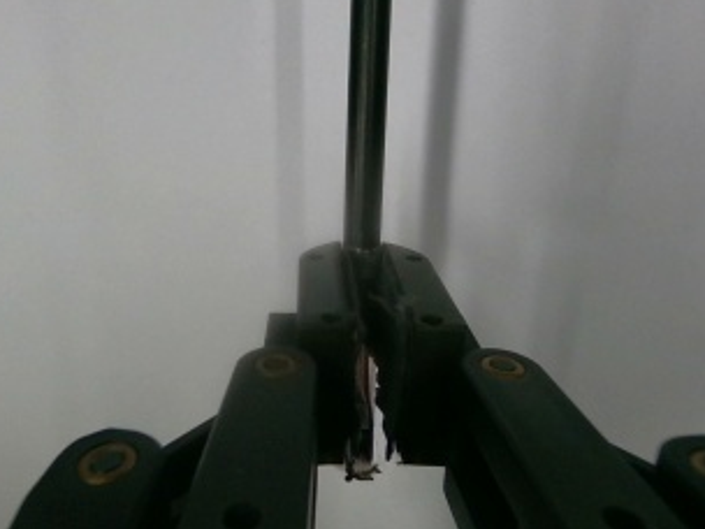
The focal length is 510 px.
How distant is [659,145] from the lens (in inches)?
5.80

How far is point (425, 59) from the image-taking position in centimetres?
14.7

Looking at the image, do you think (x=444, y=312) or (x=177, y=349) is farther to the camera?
(x=177, y=349)

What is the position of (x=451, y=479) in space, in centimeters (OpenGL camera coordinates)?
(1.5, -3.2, -7.6)

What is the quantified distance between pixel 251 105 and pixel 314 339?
0.099 metres

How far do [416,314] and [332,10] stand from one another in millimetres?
107

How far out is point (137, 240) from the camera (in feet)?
0.518

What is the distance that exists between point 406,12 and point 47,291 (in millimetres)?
144

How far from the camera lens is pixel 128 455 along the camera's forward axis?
0.181 ft

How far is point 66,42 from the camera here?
0.492 ft

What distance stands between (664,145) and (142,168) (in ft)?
0.502

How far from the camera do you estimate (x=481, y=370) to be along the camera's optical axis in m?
0.072

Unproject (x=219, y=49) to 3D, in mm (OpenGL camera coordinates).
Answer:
(-40, 65, -148)

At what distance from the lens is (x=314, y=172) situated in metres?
0.152

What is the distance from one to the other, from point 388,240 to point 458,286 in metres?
0.025

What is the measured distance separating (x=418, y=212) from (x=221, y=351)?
0.077 meters

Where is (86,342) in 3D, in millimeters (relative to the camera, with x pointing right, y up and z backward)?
(-90, -26, -164)

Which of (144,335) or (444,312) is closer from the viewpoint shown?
(444,312)

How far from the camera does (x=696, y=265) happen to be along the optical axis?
0.151m

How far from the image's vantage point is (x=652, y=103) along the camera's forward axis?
146mm

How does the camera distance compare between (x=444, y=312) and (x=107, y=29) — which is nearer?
(x=444, y=312)
